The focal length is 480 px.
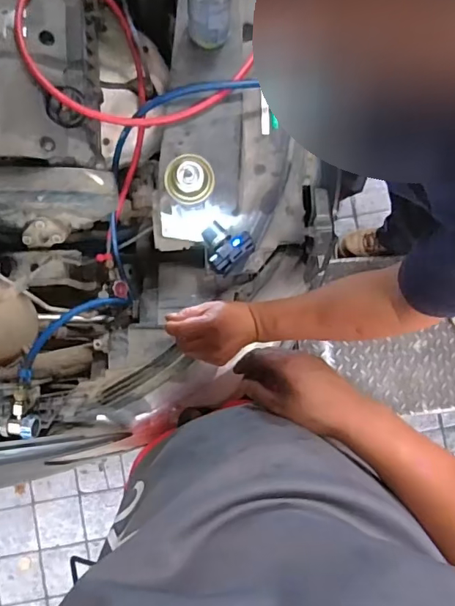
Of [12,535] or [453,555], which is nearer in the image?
[453,555]

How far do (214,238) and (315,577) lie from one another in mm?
507

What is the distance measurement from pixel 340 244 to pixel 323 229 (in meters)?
0.824

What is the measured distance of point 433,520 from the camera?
16.62 inches

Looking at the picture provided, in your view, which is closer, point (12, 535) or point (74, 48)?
point (74, 48)

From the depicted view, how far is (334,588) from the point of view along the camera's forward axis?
0.275m

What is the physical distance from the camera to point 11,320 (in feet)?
2.319

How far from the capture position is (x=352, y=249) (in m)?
1.616

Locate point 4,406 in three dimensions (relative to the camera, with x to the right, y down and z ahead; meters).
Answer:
(-0.320, 0.148, 0.678)

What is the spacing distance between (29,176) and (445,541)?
67.9cm

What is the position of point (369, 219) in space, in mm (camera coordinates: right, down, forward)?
(493, -290, 1687)

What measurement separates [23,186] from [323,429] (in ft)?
1.773

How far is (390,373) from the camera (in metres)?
1.494

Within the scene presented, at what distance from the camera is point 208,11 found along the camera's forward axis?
26.49 inches

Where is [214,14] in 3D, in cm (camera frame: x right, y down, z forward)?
(-1.9, -40.6, 67.9)

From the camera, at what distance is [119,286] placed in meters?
0.865

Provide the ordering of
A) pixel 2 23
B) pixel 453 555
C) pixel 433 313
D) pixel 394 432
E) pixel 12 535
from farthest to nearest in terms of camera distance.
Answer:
pixel 12 535, pixel 2 23, pixel 433 313, pixel 394 432, pixel 453 555

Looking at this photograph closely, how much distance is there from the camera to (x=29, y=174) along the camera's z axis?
2.290 feet

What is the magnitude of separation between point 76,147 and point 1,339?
1.012 feet

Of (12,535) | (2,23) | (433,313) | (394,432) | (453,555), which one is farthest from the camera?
(12,535)

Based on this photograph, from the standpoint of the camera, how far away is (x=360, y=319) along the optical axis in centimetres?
65.4

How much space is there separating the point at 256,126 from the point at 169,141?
0.148m

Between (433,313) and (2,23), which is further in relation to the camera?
(2,23)
